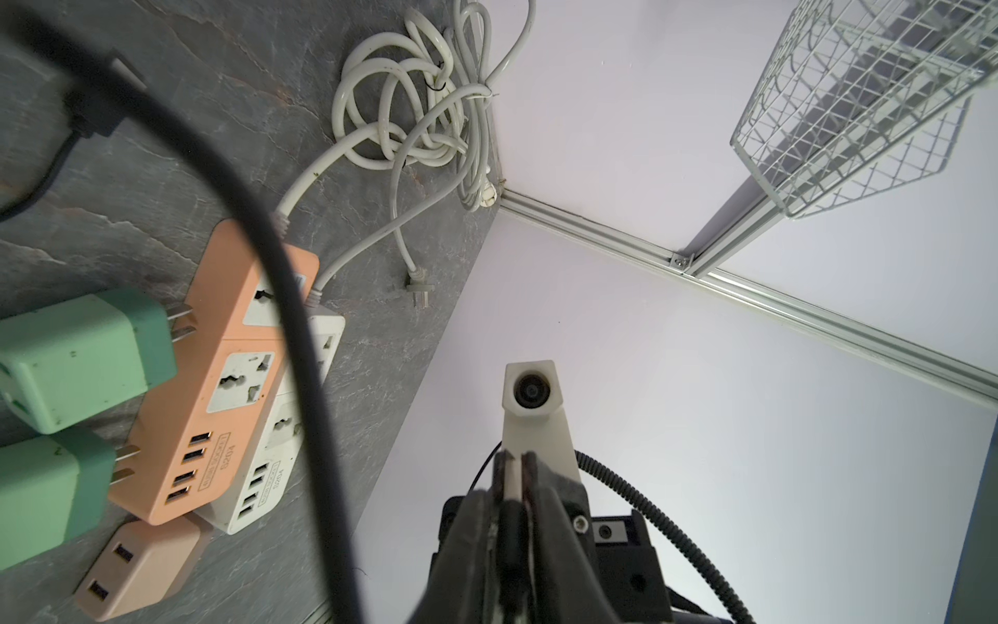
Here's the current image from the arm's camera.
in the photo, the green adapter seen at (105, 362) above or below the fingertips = Above
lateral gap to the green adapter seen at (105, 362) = Left: 0.17 m
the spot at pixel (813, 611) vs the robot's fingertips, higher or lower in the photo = Lower
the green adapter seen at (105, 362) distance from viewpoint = 0.15 m
